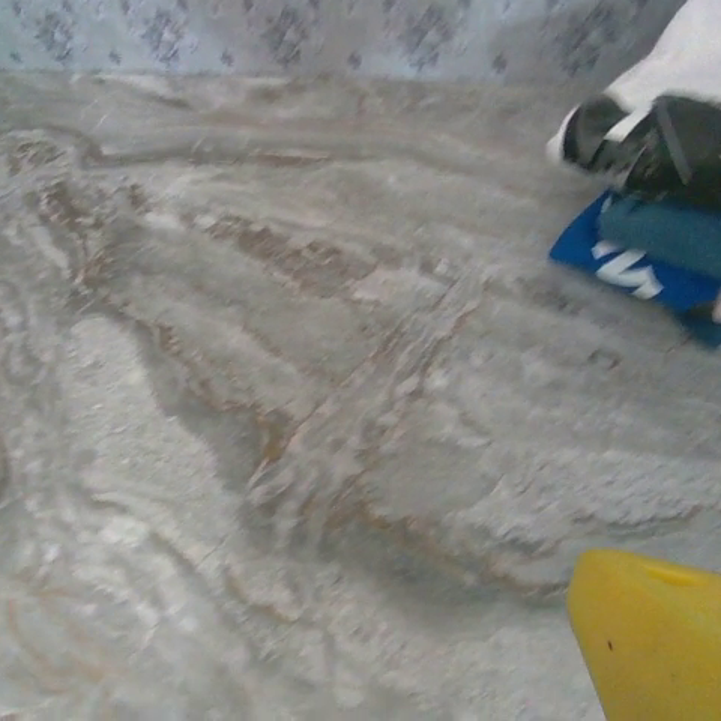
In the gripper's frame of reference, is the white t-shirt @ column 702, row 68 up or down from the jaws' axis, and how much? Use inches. up by 3.1 inches
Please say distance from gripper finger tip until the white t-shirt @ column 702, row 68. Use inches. 12.4 inches
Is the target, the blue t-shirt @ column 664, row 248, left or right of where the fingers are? right
